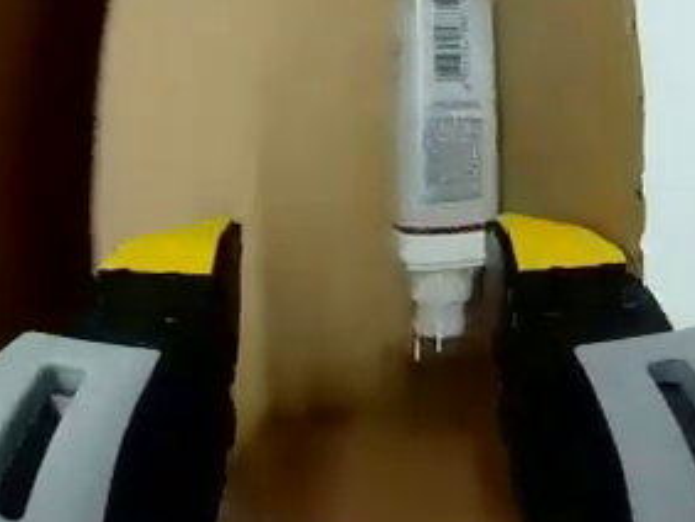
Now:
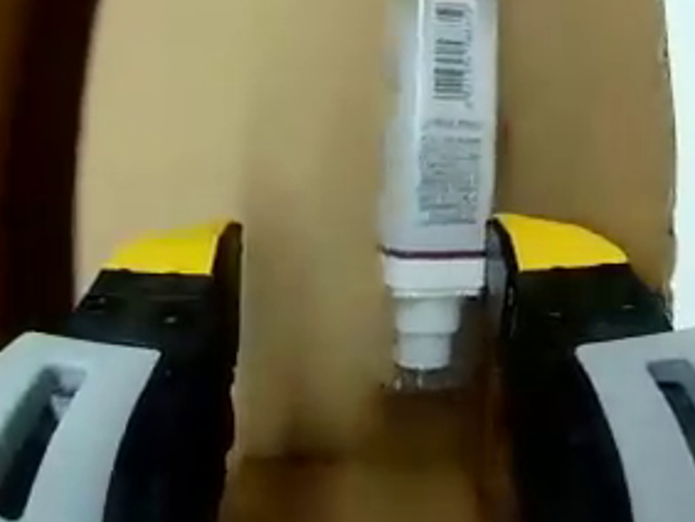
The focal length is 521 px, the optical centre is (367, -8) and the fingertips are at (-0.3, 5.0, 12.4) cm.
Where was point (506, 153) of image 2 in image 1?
[504, 130]
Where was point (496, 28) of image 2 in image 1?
[491, 12]
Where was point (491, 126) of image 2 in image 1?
[490, 106]
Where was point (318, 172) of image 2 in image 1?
[328, 152]
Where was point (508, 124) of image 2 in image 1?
[505, 102]
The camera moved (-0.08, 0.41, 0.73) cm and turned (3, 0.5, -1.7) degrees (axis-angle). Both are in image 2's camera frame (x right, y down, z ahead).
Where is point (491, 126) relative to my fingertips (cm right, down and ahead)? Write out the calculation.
Match in image 1: (490, 106)
Lens distortion: too large to triangulate
Estimated depth ≈ 13.0 cm
Right of the camera ≈ 3.2 cm
Down from the camera ≈ 3.5 cm
Offset = (right, down, depth) − fingertips = (3.2, 3.5, 13.0) − (-0.3, 5.0, 12.4) = (3.5, -1.5, 0.6) cm
Is that point where the fingertips would close? maybe
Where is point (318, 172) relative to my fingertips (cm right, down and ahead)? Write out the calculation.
Match in image 1: (328, 152)
Lens distortion: small
With the camera's turn undone = (328, 152) rotated by (-3, -0.5, 1.7) degrees = (317, 181)
Disparity in y = 181 − 172 = 9 px, too small to triangulate
Estimated depth ≈ 14.5 cm
Right of the camera ≈ -1.4 cm
Down from the camera ≈ 5.3 cm
Offset = (right, down, depth) − fingertips = (-1.4, 5.3, 14.5) − (-0.3, 5.0, 12.4) = (-1.1, 0.3, 2.1) cm
Is that point where the fingertips would close? no
